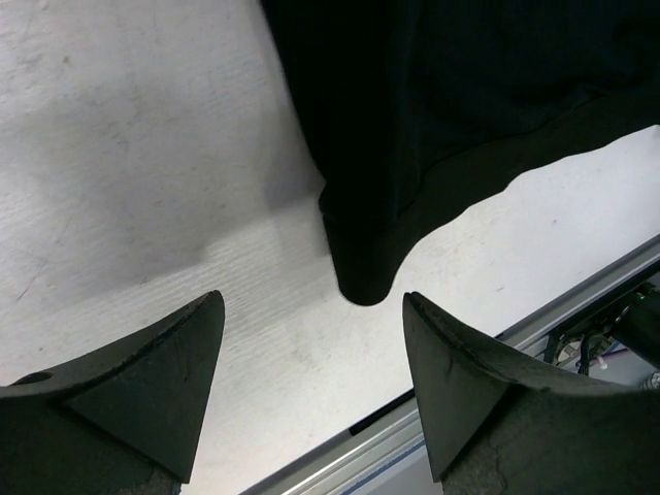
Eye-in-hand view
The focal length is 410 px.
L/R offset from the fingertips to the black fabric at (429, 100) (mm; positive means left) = -47
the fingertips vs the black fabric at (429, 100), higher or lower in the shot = lower
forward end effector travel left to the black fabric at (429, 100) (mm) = 76
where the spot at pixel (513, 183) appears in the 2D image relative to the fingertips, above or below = above
